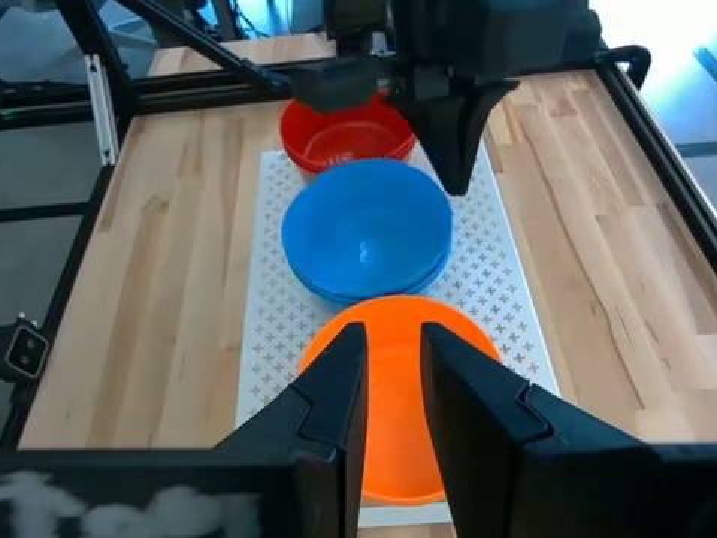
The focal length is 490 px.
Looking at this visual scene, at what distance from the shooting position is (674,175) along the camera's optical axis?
0.58 m

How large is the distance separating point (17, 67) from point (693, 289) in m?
3.02

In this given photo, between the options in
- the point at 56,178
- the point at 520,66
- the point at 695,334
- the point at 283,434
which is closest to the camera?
the point at 283,434

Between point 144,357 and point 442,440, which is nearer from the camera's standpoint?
point 442,440

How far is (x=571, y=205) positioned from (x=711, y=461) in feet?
1.97

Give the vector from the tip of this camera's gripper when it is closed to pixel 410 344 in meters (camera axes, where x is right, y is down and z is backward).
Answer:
(0.022, 0.030, -0.202)

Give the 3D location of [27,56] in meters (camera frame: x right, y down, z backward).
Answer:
(-1.718, -1.106, -2.495)

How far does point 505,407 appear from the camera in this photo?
0.225ft

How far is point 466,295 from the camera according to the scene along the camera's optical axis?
36.9 cm

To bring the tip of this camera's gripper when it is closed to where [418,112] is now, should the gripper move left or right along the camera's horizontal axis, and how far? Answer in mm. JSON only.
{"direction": "right", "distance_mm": 26}

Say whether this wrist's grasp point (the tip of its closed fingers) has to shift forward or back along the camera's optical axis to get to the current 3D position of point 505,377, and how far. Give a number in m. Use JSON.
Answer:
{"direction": "back", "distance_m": 0.031}

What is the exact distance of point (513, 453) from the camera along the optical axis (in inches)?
2.46

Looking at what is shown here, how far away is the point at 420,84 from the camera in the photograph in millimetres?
274

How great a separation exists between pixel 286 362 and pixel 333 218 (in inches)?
4.66

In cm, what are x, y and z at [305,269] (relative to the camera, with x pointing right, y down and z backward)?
(-3.7, 0.0, -33.9)

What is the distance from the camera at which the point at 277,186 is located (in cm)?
45.3

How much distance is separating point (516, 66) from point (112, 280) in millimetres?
515

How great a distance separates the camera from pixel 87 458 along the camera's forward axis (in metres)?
0.04

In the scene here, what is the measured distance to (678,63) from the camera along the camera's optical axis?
2081 mm

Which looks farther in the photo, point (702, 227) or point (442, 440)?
point (702, 227)

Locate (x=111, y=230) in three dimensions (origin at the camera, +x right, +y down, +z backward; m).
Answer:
(-0.317, -0.049, -0.622)

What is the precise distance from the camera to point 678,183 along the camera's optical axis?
574 mm

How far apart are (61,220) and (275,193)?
69.32 inches

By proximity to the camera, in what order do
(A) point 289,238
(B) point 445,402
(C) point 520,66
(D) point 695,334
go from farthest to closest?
(D) point 695,334 → (A) point 289,238 → (C) point 520,66 → (B) point 445,402

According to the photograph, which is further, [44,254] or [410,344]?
[44,254]

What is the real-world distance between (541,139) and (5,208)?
6.820ft

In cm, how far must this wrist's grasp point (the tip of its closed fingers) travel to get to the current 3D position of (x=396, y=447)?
19.9
